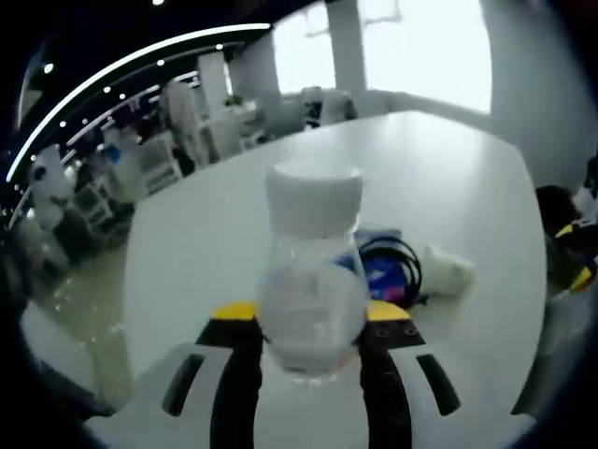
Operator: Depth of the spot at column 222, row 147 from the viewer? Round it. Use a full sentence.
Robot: The depth at the spot at column 222, row 147 is 2.6 meters.
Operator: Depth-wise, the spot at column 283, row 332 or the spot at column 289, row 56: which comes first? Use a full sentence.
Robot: Between the spot at column 283, row 332 and the spot at column 289, row 56, the one that comes first in depth is the spot at column 283, row 332.
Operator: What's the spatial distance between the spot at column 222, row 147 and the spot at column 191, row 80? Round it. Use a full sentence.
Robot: The vector from the spot at column 222, row 147 to the spot at column 191, row 80 has a length of 3.4 meters.
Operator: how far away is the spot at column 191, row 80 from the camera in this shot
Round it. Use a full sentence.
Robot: The depth of the spot at column 191, row 80 is 3.6 meters.
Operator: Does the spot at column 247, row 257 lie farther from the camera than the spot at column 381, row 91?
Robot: no
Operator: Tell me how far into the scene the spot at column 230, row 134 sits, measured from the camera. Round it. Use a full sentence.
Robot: The distance between the lens and the spot at column 230, row 134 is 2.5 meters.
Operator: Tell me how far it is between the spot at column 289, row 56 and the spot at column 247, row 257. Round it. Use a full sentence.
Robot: The actual distance between the spot at column 289, row 56 and the spot at column 247, row 257 is close to 4.4 meters.
